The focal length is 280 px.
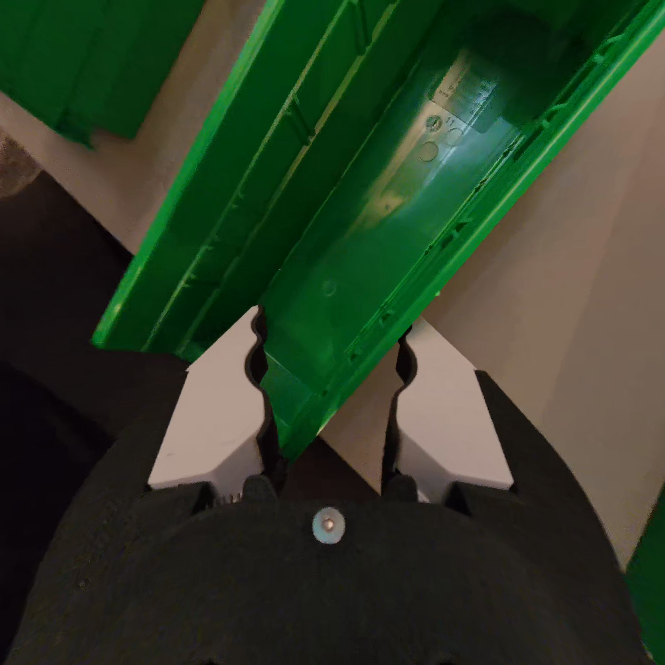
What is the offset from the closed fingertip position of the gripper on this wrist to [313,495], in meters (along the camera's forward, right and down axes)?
(0.101, -0.018, 0.163)

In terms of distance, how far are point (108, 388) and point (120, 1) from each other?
0.929ft

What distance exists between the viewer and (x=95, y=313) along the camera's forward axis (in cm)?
26.6

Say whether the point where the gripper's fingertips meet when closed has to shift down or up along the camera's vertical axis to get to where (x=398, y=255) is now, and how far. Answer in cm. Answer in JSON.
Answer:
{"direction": "up", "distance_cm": 3.2}

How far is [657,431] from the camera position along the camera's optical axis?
16.8 cm

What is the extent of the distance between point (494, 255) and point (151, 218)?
0.26m

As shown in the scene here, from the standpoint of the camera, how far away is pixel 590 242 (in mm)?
164

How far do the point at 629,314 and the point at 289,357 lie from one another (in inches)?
8.27

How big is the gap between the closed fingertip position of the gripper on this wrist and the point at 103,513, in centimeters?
11.9

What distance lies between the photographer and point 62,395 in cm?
27.3

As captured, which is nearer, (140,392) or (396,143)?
(396,143)

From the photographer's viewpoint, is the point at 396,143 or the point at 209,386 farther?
the point at 396,143

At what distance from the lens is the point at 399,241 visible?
0.556 feet

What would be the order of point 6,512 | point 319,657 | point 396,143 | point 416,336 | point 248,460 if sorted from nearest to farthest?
point 319,657
point 248,460
point 416,336
point 396,143
point 6,512

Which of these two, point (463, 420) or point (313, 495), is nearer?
point (463, 420)

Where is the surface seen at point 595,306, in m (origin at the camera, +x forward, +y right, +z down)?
(0.168, 0.158, -0.016)

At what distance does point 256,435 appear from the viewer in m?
0.07

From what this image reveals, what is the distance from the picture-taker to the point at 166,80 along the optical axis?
0.21 meters

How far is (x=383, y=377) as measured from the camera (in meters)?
0.20

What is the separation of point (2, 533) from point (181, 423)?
25.6 cm

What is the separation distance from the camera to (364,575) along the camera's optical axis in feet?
0.14

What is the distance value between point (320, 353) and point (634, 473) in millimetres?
210

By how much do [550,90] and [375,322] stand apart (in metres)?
0.15

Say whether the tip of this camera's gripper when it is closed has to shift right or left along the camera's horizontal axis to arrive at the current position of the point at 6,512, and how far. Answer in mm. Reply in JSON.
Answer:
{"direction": "left", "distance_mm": 237}

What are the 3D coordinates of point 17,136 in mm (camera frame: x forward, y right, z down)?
(252, -285, -177)

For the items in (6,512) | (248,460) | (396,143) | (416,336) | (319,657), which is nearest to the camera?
(319,657)

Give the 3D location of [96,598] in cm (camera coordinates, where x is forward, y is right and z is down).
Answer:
(4.3, -3.6, 4.1)
